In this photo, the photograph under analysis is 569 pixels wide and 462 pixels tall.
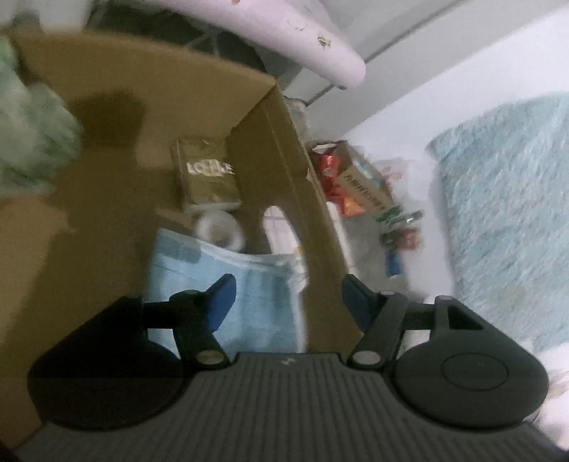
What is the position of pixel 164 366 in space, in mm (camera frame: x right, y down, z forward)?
(-28, 34, 48)

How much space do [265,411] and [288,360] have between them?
0.016 m

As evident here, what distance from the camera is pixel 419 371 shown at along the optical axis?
4.7cm

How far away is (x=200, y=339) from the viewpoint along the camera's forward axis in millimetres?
61

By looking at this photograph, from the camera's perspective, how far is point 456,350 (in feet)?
0.167

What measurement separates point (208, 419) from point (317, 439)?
0.79 inches

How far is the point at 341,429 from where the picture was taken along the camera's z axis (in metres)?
0.035

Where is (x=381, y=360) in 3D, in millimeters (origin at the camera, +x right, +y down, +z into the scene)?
(23, 35, 54)

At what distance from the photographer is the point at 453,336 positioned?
2.21 inches

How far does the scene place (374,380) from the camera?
0.158 ft

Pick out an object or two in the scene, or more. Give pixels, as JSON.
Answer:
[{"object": "white roll", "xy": [219, 227]}]

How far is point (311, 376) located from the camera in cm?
5.0

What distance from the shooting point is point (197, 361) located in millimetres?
53

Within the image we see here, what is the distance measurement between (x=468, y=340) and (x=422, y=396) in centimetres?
2.5
